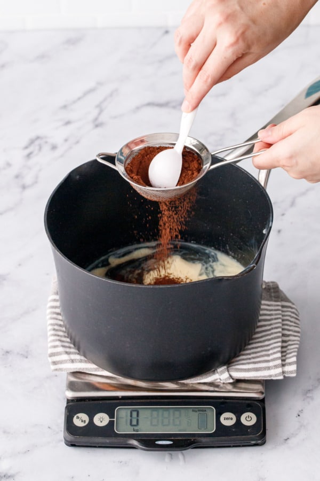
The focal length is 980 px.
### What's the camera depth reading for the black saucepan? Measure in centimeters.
Roughly 80.9 cm.

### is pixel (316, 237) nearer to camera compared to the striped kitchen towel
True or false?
False.

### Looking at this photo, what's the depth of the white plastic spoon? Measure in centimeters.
Roughly 90.3 cm.

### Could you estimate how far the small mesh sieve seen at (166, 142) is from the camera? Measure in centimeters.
Roughly 94.8 cm.

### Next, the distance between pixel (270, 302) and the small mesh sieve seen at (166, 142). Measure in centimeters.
Roughly 18.4 cm.

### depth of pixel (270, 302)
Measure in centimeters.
Roughly 95.1 cm.

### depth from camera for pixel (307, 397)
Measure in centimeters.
Roughly 91.2 cm.

